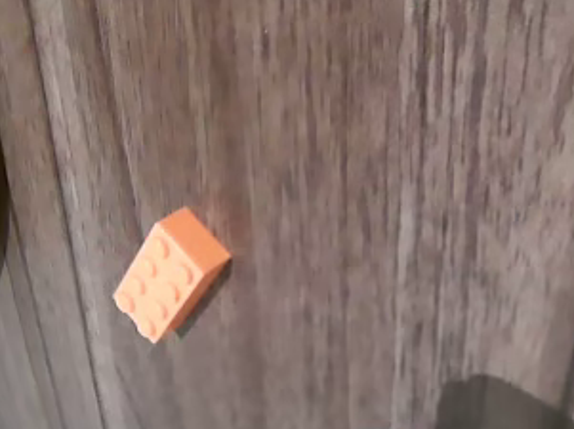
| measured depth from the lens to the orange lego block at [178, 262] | 15.8 cm |
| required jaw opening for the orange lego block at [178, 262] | 1.9 cm |
